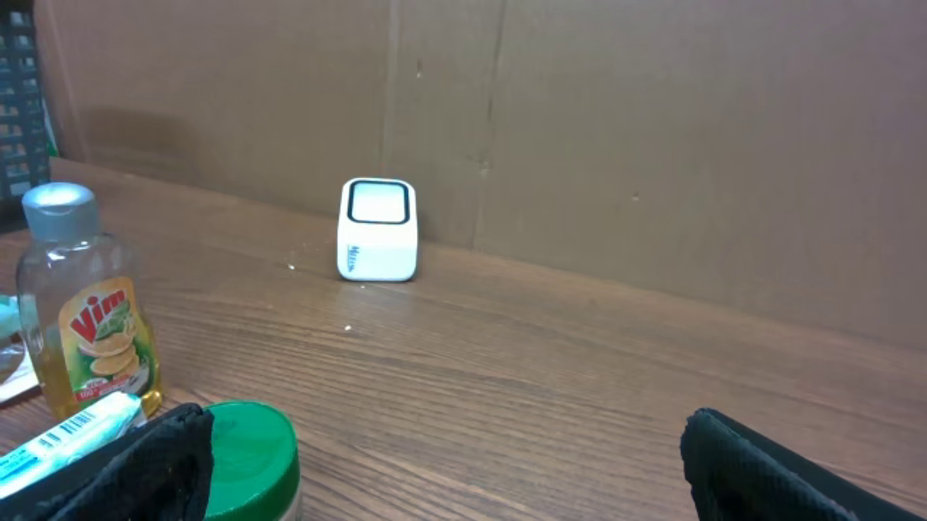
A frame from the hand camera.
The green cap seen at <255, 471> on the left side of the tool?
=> Yep.
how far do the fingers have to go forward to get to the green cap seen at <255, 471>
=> The green cap seen at <255, 471>: 0.075 metres.
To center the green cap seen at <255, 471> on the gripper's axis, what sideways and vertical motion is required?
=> It's 0.090 metres to the left and 0.099 metres down in the gripper's frame.
